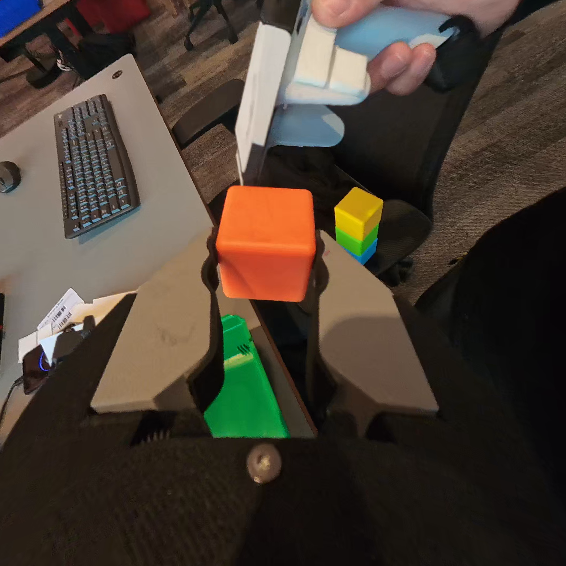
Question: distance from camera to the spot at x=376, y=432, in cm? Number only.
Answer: 6.8

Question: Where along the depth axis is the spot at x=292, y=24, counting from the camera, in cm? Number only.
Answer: 11.8

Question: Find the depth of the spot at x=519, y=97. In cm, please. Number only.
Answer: 126.3

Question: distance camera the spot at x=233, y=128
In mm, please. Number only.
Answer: 740

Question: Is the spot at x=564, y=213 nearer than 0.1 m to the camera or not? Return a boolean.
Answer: false

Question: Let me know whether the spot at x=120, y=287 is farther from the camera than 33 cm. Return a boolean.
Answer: true

